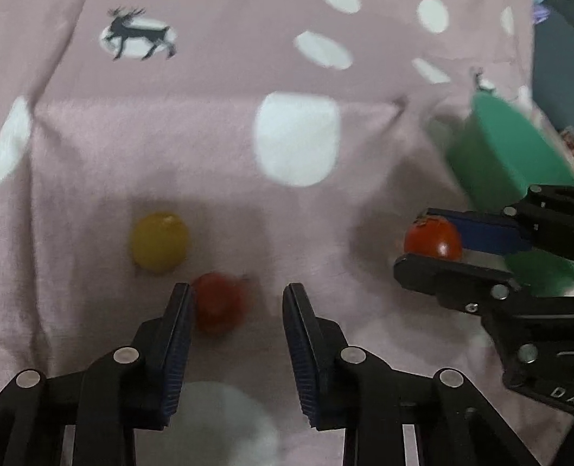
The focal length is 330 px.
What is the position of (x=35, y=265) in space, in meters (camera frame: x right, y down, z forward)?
(-0.101, 0.016, 0.108)

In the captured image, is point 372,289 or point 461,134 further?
point 461,134

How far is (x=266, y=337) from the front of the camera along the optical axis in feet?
0.51

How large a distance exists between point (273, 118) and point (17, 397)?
193 mm

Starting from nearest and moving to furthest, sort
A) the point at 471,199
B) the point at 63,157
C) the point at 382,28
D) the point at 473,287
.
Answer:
the point at 473,287 < the point at 63,157 < the point at 471,199 < the point at 382,28

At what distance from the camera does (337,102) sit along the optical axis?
22.6 centimetres

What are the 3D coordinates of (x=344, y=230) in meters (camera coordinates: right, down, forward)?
(0.036, -0.001, 0.204)

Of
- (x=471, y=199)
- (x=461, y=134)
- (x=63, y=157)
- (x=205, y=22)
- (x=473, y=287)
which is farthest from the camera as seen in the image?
(x=205, y=22)

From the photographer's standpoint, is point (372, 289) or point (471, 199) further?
point (471, 199)

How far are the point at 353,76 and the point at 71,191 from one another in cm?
29.2

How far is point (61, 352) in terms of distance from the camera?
0.338 feet

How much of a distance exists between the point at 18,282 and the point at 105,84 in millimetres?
154

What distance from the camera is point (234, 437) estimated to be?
0.12 m

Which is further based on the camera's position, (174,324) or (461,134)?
(461,134)

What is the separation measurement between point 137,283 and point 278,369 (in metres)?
0.08

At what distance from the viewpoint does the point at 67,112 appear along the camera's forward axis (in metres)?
0.14

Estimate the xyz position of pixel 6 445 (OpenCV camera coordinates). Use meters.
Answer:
(-0.059, 0.051, 0.043)

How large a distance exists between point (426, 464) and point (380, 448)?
0.067ft

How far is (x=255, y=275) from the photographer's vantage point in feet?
0.55

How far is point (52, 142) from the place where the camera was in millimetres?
131

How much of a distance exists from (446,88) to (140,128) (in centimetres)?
40.1

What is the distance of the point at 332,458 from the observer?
133 millimetres

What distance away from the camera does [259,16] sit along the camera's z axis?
31.8cm
